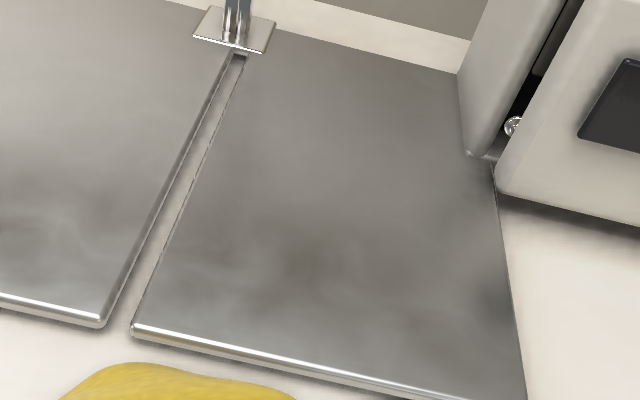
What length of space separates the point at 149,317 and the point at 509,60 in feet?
1.146

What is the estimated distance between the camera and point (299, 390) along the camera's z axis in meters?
0.363

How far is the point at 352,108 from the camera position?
1.891ft

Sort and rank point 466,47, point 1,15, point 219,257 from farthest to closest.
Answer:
point 466,47, point 1,15, point 219,257

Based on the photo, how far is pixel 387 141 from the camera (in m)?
0.549

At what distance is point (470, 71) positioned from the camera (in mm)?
613

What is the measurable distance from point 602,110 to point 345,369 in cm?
26.4

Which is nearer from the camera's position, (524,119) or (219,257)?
(219,257)

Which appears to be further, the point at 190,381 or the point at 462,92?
the point at 462,92

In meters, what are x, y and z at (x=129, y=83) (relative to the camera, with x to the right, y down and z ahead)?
(-0.170, -0.104, 0.530)

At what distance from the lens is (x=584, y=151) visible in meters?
0.473

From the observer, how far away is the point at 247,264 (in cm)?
40.8

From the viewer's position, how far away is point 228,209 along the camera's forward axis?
0.442 meters

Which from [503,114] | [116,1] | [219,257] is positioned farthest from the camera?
[116,1]

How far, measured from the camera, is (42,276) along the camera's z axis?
367 millimetres

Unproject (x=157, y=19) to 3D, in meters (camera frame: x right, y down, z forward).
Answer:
(-0.170, -0.189, 0.621)

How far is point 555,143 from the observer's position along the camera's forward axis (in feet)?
1.547

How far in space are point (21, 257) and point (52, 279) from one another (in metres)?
0.027

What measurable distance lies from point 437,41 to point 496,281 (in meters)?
0.405

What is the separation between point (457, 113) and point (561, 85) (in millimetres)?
176

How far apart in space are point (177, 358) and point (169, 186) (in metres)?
0.143

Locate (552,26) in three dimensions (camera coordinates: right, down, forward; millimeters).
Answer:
(199, -148, 507)

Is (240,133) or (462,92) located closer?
(240,133)
